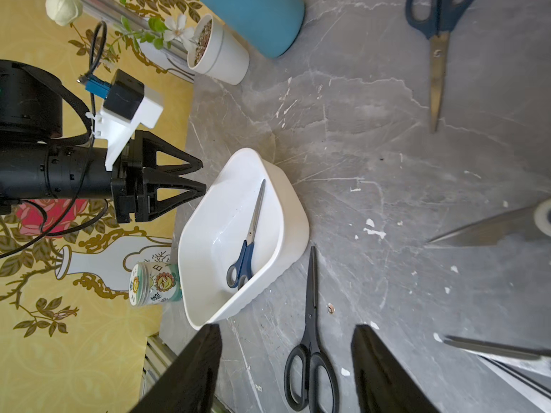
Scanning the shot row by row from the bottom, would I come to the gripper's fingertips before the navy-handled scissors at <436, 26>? Yes
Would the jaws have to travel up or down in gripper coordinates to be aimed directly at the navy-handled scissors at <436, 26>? Up
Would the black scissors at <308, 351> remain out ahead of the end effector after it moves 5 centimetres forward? Yes
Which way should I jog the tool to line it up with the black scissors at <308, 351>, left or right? Right
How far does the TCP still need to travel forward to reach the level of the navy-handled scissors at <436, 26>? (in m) 0.218 metres
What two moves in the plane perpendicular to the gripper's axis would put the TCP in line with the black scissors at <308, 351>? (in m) 0.030 metres to the right, then 0.183 metres down
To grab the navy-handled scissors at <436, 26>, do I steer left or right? Right
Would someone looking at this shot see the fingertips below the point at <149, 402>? No
